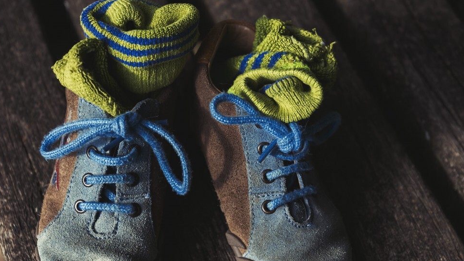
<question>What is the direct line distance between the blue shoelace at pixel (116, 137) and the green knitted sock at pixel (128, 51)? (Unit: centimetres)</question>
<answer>~4.6 centimetres</answer>
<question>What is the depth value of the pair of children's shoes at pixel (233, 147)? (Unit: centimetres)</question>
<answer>~33.3 centimetres</answer>
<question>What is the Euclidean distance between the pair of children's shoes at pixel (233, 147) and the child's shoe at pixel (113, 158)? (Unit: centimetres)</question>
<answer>~6.8 centimetres</answer>
